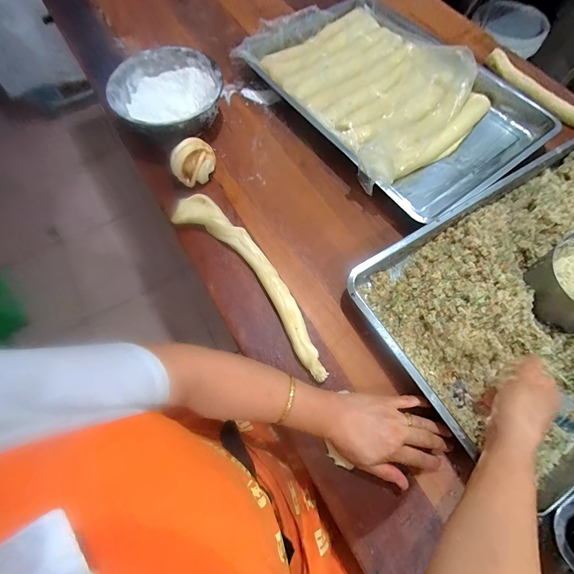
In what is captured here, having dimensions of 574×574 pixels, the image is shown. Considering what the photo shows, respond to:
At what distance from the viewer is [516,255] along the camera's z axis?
49.0 cm

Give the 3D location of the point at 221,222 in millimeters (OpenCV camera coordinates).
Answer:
(-120, -117, 538)

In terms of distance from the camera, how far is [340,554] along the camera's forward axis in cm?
45.0

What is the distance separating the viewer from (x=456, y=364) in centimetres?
44.8

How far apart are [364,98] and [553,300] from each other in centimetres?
52.9

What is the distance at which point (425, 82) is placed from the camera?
0.654 metres

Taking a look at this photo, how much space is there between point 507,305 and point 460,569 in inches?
12.45

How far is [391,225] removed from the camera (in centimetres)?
57.2

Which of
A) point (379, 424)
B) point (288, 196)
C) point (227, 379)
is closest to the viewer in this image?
point (227, 379)

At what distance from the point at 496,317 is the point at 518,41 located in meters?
1.441

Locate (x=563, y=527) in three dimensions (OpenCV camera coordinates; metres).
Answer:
(0.318, 0.277, 0.340)

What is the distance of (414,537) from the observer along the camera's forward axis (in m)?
0.381

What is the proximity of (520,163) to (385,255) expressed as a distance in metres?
0.331

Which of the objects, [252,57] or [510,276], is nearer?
[510,276]

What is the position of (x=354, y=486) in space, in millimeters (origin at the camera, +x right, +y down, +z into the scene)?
(93, 271, 401)

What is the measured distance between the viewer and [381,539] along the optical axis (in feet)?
1.244

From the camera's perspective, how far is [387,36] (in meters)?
0.730

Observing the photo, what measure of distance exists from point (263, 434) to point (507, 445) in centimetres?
32.3

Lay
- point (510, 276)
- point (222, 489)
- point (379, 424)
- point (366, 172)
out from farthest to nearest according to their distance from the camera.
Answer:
point (366, 172) > point (510, 276) > point (379, 424) > point (222, 489)

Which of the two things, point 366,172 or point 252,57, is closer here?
point 366,172

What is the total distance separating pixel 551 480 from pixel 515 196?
46.0cm

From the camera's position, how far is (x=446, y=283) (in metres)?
0.466

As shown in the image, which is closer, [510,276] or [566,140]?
[510,276]
